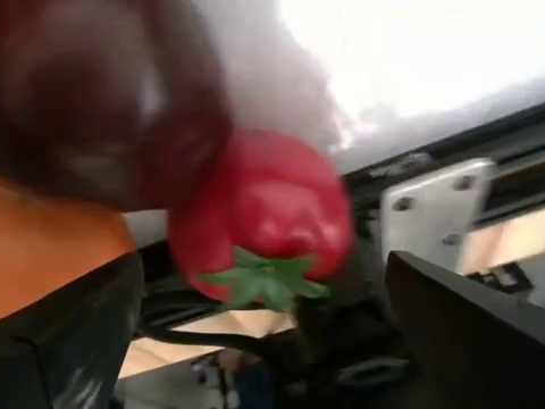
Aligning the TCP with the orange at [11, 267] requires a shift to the left.
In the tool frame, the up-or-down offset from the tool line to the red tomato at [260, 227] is 0.9 centimeters up.
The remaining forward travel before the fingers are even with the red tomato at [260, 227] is 0.9 centimeters.
